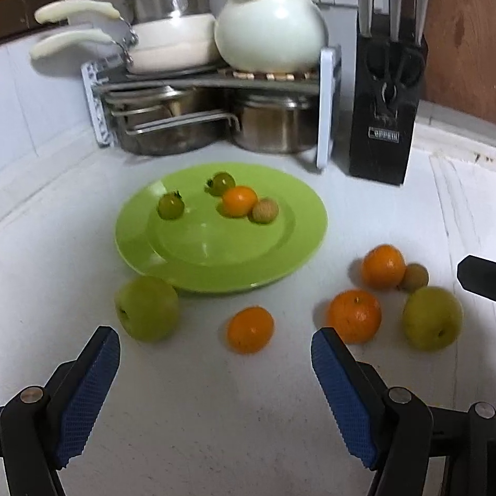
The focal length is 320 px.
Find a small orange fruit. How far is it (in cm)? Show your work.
Position in the image: (252, 325)
Edge pixels: (229, 344), (271, 316)
Apparent size = sqrt((271 - 229)^2 + (344 - 316)^2) = 50 px
Physical size ≈ 3.6 cm
Distance = focal length * physical size / apparent size = 320 * 3.6 / 50 = 23.0 cm
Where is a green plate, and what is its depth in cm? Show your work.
Position in the image: (208, 252)
Edge pixels: (115, 228), (326, 228)
Apparent size = 326 - 115 = 211 px
Physical size ≈ 21.5 cm
Distance = focal length * physical size / apparent size = 320 * 21.5 / 211 = 32.6 cm
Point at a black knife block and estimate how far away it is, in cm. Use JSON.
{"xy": [388, 69], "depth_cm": 28.9}
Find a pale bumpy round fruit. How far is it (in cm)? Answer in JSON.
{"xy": [432, 316], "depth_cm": 18.6}
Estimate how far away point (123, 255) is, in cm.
29.1
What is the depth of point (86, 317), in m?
0.264
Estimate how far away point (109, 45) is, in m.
0.505
